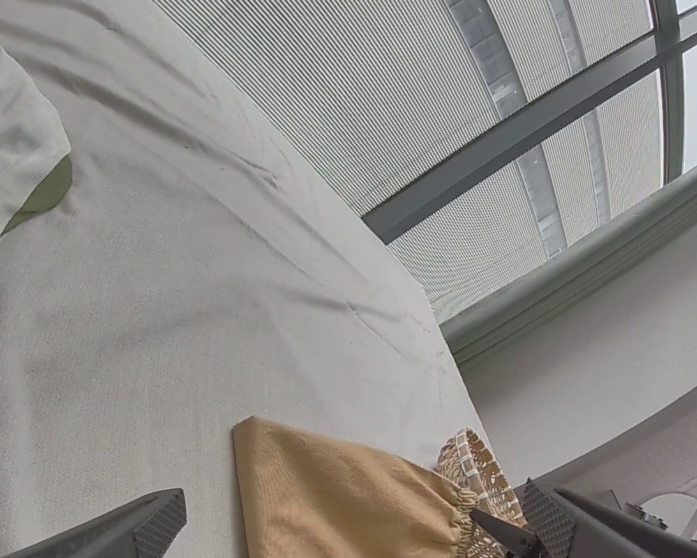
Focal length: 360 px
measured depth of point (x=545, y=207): 1.556 m
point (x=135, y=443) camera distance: 0.193 m
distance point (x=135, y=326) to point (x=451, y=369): 1.091 m
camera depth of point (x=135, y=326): 0.245 m
